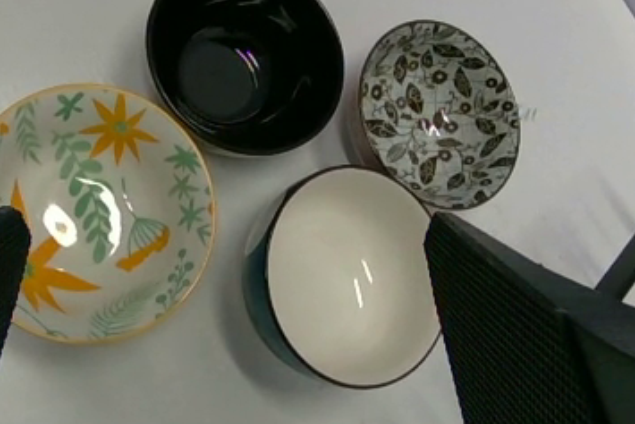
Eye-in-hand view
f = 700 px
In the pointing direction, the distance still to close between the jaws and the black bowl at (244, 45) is 9 in.
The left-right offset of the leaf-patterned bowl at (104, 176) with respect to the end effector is 3 in left.
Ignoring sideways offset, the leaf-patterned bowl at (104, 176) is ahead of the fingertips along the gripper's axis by 5 in.
